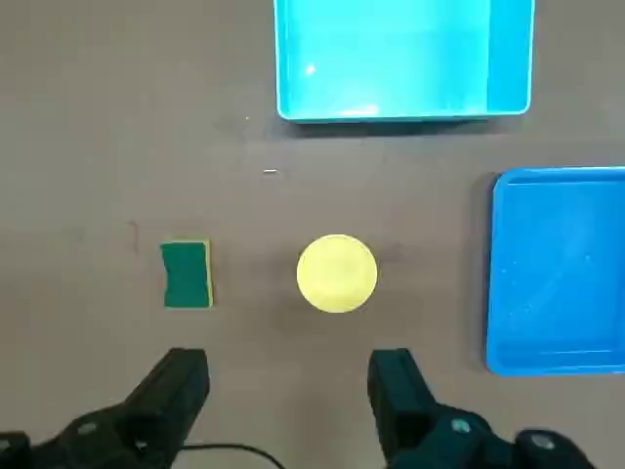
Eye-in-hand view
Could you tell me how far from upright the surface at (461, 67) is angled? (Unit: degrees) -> 90 deg
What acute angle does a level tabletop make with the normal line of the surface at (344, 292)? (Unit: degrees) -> 74 deg
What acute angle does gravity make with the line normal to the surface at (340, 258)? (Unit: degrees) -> 12 deg
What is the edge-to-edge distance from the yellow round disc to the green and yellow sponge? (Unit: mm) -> 137 millimeters
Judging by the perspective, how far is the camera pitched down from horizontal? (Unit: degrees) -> 82 deg
